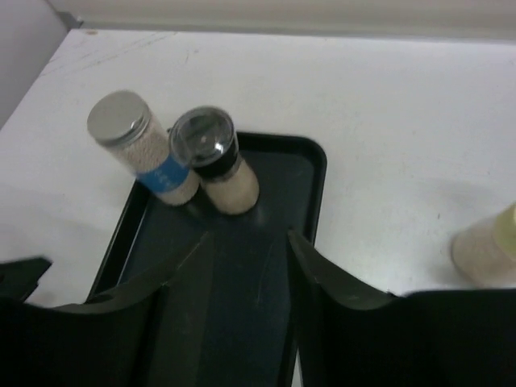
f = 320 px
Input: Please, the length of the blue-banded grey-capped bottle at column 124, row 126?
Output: about 5.9 inches
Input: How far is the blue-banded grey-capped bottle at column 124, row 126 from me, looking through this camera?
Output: about 11.1 inches
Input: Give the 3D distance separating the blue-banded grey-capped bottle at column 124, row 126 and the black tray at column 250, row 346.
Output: about 9.8 inches
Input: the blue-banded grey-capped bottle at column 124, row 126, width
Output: about 2.0 inches
